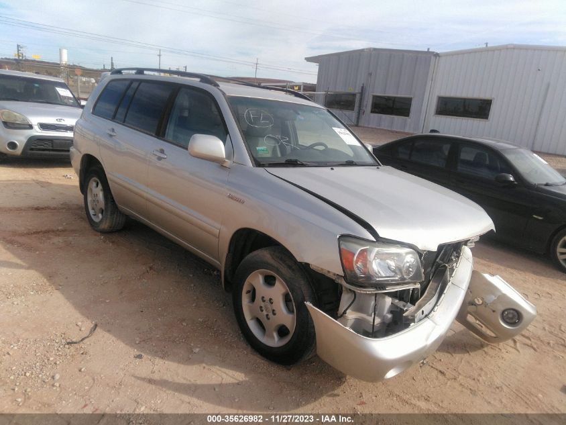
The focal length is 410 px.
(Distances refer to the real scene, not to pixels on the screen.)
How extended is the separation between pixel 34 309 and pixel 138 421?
1.55m

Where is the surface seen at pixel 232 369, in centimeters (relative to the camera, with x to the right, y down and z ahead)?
(-34, 105, 275)

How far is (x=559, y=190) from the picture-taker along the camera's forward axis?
17.9 ft

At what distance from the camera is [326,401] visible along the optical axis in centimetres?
258

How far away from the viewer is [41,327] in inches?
118

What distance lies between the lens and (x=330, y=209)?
2.44 m

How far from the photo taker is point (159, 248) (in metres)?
4.67

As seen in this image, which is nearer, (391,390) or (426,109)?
(391,390)

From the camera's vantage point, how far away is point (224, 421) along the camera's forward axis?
2.35m

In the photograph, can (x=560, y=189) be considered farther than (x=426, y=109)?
No

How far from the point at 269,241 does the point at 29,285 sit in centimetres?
224

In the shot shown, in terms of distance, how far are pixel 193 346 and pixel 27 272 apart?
1.94 metres

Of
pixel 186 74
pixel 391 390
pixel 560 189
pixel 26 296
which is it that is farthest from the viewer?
pixel 560 189

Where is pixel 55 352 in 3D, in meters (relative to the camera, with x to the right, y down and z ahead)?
(-1.53, 0.94, 2.76)

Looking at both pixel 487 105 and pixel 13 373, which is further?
pixel 487 105

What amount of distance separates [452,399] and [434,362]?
407 millimetres

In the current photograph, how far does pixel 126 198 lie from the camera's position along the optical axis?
4.27 meters

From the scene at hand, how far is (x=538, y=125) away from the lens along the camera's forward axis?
627 inches

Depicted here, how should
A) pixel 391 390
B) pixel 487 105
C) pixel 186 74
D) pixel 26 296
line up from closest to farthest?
pixel 391 390
pixel 26 296
pixel 186 74
pixel 487 105

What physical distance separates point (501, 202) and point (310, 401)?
14.5 ft

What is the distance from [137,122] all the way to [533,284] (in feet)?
15.4

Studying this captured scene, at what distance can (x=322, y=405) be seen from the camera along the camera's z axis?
2535 millimetres

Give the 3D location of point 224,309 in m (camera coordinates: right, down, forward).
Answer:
(-0.50, 0.83, 3.51)
